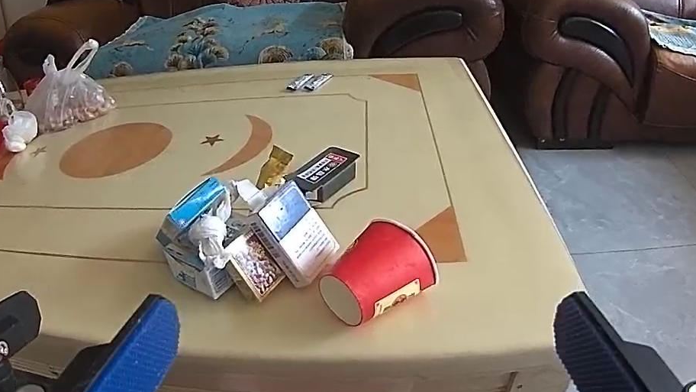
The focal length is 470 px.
The real-world length of the red cup comes to approximately 10 cm.
Of the black box at (x=333, y=168) and the red cup, the one farther from the camera is the black box.
The true width of the red cup is 7 cm.
